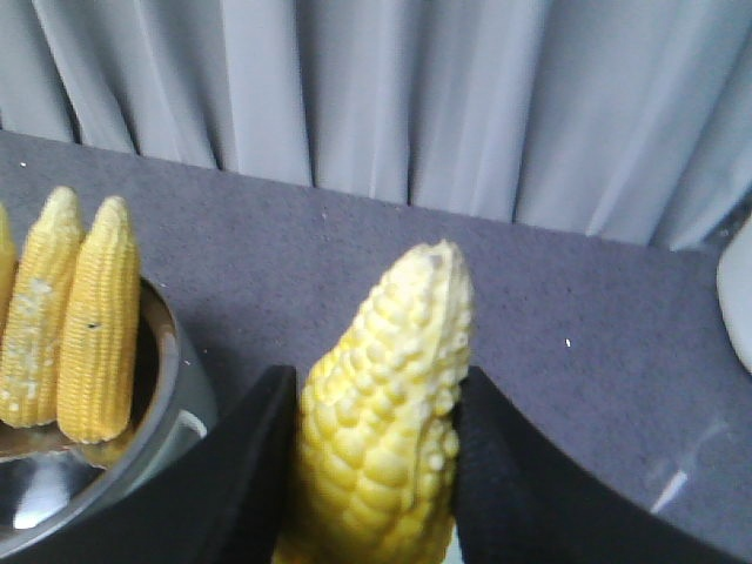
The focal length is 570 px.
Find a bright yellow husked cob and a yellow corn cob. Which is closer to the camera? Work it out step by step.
Bright yellow husked cob: pixel (98, 349), depth ≈ 41.0 cm
Yellow corn cob: pixel (377, 445), depth ≈ 10.3 cm
Comparison: 10.3 < 41.0
Closer: yellow corn cob
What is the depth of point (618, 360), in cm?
55.4
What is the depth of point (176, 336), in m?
0.414
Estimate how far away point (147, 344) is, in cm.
46.1
